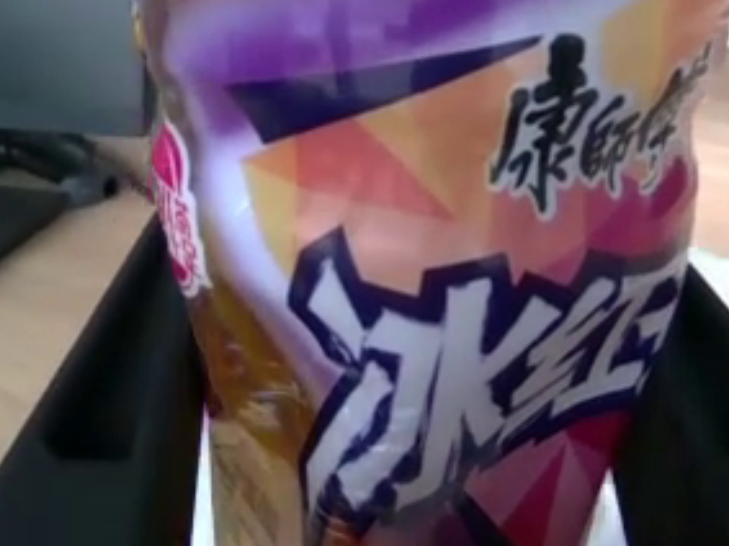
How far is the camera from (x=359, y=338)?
0.075m

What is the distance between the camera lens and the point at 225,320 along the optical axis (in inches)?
3.19

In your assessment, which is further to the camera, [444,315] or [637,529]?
[637,529]

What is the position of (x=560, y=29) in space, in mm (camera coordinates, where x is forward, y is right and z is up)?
(62, 14, 18)

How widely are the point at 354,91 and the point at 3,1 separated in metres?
0.443

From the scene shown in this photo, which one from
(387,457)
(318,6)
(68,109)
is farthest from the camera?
(68,109)

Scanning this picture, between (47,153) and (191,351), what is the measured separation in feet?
1.943

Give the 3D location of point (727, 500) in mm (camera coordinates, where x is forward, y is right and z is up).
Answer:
(77, 32, -20)

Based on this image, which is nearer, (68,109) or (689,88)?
(689,88)

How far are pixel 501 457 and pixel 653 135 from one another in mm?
34

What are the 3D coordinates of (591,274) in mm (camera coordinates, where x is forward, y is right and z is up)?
(76, 20, 0)

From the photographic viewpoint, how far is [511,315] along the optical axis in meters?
0.075

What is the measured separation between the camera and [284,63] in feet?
0.209

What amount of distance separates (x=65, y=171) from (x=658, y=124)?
0.611 m

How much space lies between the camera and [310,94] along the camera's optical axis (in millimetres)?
64

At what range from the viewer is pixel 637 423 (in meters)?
0.097

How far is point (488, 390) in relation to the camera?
79 millimetres

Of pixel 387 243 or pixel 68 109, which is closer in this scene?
pixel 387 243

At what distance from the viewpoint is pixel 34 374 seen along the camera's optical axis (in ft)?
1.423

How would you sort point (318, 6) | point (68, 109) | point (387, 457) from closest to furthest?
point (318, 6), point (387, 457), point (68, 109)

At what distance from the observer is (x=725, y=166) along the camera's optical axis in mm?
474

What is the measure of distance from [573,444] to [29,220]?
1.797ft

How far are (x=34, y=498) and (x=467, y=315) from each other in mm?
42
